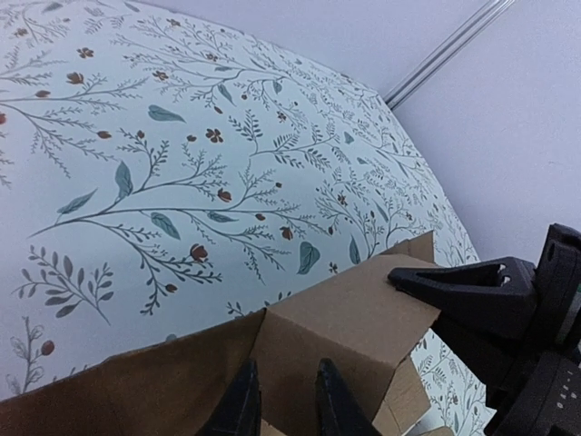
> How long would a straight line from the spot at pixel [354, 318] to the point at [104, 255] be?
12.9 cm or so.
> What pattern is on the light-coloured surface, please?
Leafy branches with small reddish-brown flowers
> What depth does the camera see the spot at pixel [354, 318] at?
Its depth is about 11.6 cm.
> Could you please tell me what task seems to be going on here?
The gripper seems to be handling a flap of a cardboard box, perhaps to fold or close it.
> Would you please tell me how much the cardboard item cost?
Sorry, the photo can't show that.
